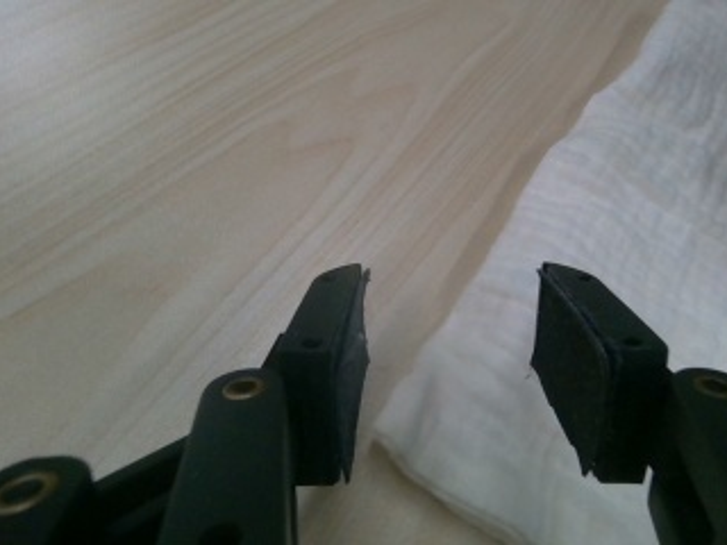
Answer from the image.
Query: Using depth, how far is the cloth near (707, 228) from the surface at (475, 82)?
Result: 4.3 inches.
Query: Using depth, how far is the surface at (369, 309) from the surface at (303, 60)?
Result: 4.3 inches.
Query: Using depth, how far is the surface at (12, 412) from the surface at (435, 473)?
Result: 4.1 inches.
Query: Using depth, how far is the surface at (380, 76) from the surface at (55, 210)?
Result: 4.8 inches.
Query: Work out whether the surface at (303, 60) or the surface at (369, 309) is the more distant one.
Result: The surface at (303, 60).
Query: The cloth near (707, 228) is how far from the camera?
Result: 7.1 inches.
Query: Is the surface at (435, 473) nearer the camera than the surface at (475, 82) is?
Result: Yes.
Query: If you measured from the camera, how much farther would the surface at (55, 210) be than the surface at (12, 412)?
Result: 1.0 inches.
